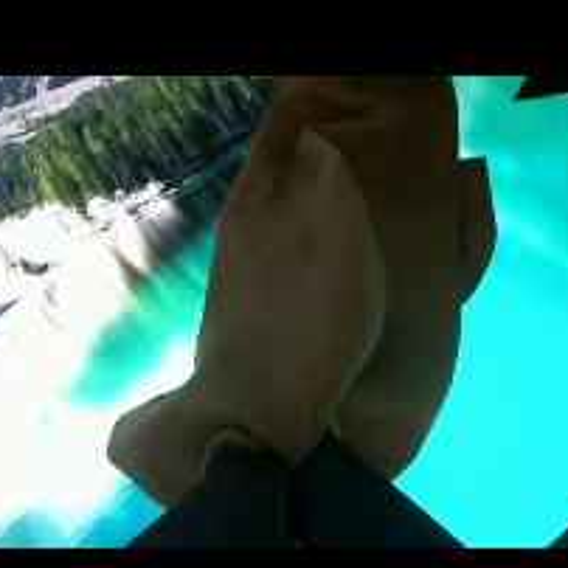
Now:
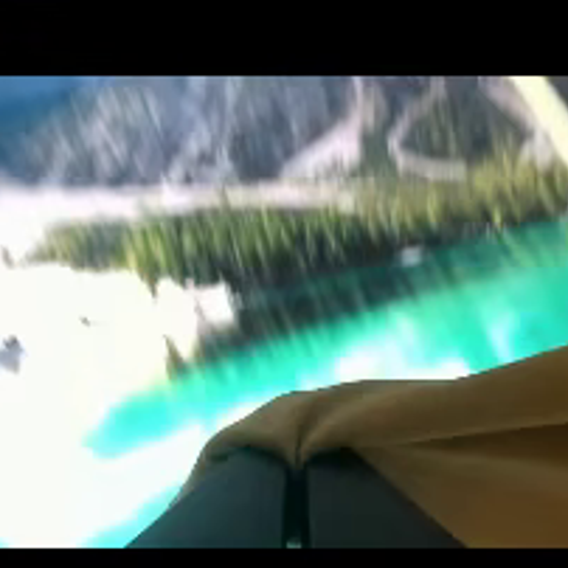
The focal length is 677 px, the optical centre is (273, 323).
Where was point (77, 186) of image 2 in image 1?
out of view
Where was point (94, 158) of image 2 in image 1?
out of view
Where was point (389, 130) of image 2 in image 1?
out of view
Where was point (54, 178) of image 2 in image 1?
out of view
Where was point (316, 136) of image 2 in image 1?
out of view
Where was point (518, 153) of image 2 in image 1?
out of view
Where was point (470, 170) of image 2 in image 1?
out of view
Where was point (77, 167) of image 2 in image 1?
out of view
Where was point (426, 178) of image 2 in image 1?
out of view
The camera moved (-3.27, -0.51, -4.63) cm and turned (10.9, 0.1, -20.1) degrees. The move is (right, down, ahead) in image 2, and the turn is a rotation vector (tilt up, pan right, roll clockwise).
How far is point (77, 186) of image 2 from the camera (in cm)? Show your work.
Same point in image 1: out of view, so can't triangulate
Estimated depth ~ 62.4 cm
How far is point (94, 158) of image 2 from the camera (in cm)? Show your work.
Same point in image 1: out of view, so can't triangulate
Estimated depth ~ 63.8 cm
